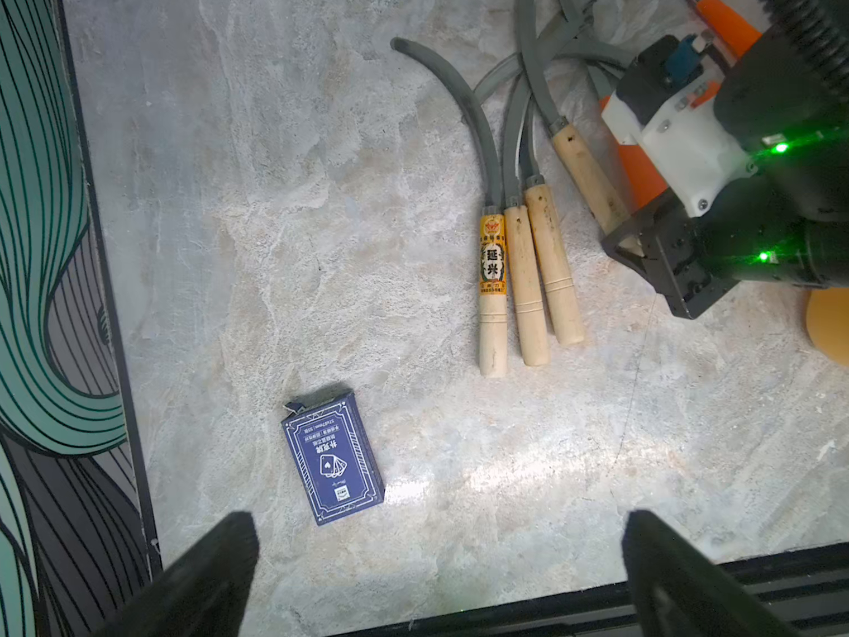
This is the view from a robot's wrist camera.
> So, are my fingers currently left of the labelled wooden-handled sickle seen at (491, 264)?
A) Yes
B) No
A
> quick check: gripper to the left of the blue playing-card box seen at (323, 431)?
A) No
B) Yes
A
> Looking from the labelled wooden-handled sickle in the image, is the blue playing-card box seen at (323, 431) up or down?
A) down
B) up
A
